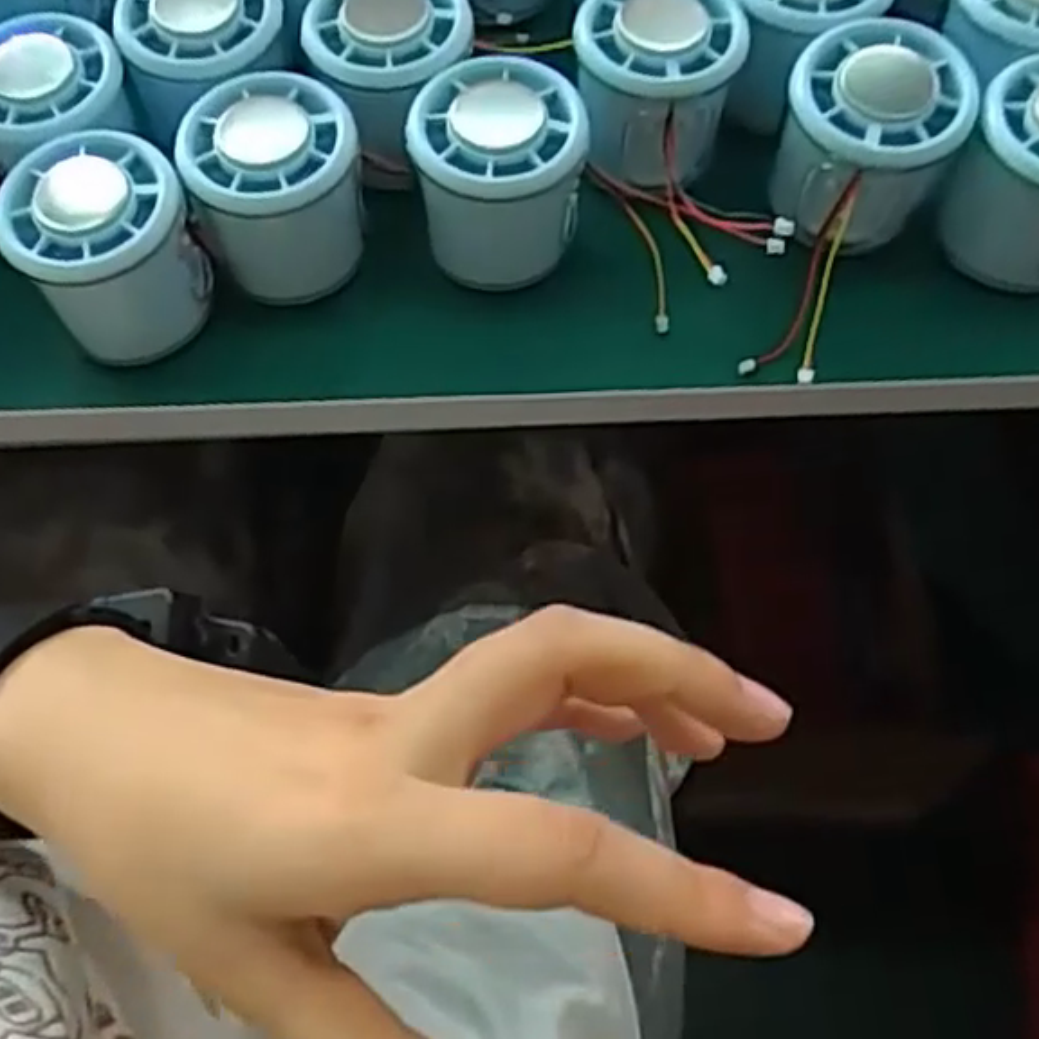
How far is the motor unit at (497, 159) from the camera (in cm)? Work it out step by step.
Opposite edges: (497, 55), (497, 291)
Actual size ≈ 7.9 cm
Apparent size = 291 - 55 = 236 px
Focal length ≈ 1110 px
Distance from the camera = focal length * actual size / apparent size = 1110 * 7.9 / 236 = 37.2 cm
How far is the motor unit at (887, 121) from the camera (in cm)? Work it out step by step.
Opposite edges: (868, 18), (868, 253)
Actual size ≈ 8.0 cm
Apparent size = 253 - 18 = 235 px
Distance from the camera = focal length * actual size / apparent size = 1110 * 8.0 / 235 = 37.8 cm
